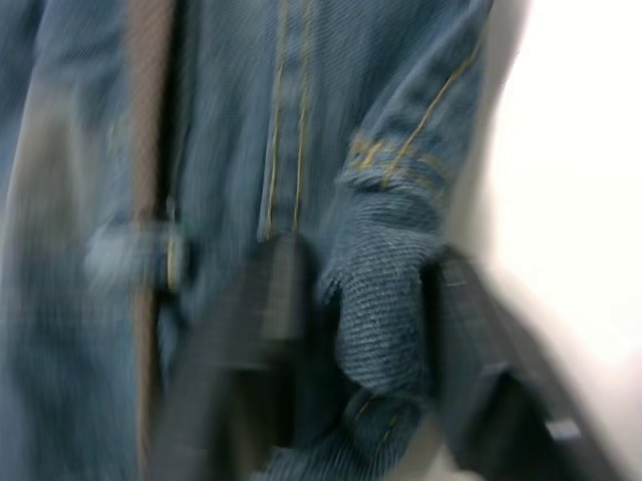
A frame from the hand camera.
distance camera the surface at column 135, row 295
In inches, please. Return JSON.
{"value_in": 3.4}
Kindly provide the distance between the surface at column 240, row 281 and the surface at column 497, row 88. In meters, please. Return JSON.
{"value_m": 0.085}
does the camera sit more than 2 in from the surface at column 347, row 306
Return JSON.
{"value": true}
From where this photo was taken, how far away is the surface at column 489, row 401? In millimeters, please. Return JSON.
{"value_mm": 61}
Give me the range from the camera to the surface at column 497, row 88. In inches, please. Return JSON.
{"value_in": 4.1}
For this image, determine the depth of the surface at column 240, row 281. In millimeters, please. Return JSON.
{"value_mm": 72}
